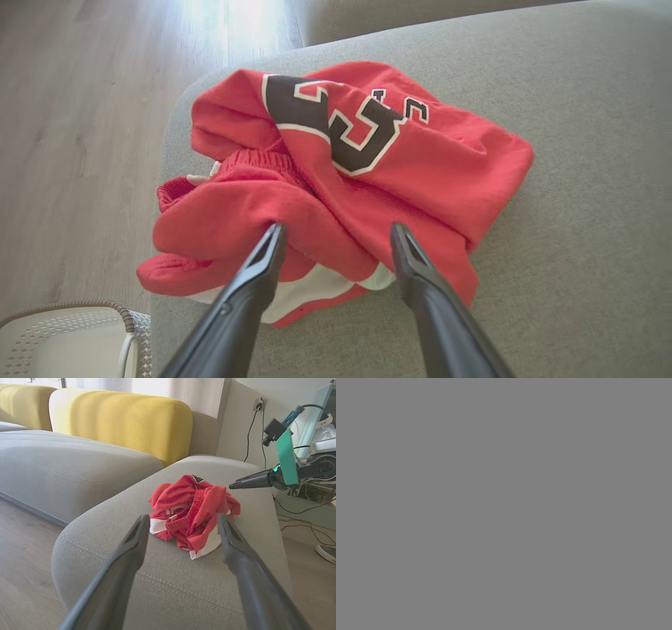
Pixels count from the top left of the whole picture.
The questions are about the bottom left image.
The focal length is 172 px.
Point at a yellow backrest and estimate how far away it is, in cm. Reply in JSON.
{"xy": [123, 420], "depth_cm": 110.3}
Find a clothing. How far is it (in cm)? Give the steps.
Position in the image: (193, 514)
Edge pixels: (174, 537), (209, 483)
Size in pixels = √((209 − 174)² + (537 − 483)²) = 64 px
Physical size ≈ 13.5 cm
Distance from the camera = focal length × physical size ÷ size in pixels = 172 × 13.5 ÷ 64 = 36.3 cm
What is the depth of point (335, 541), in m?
1.159
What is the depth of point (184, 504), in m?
0.363
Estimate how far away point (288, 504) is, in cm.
138.0
